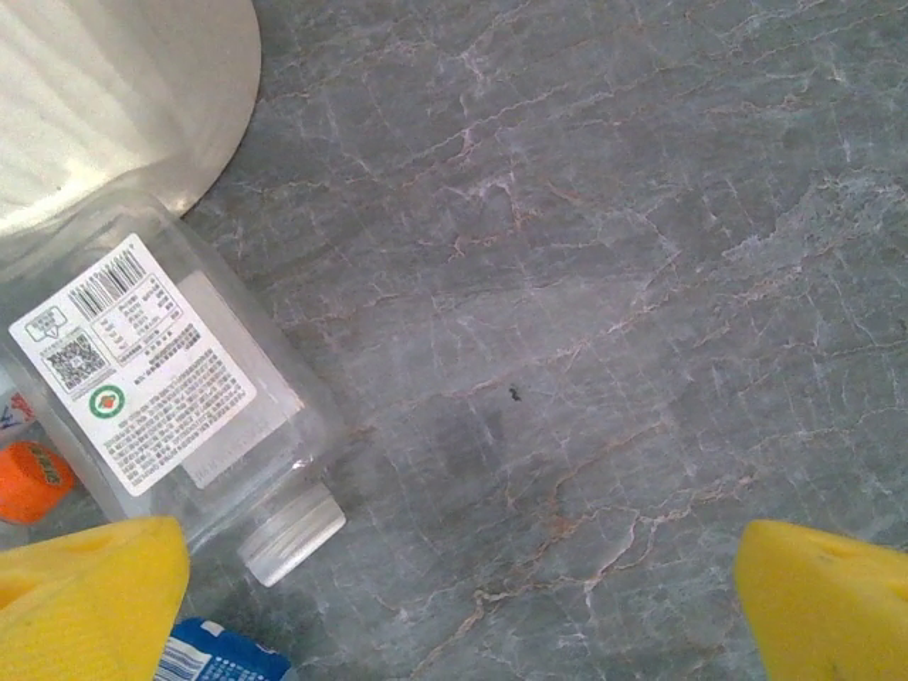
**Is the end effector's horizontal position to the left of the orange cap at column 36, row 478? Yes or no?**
no

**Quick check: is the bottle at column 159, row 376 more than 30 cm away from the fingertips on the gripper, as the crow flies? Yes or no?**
no

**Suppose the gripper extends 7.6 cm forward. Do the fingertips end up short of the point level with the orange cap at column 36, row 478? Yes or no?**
yes

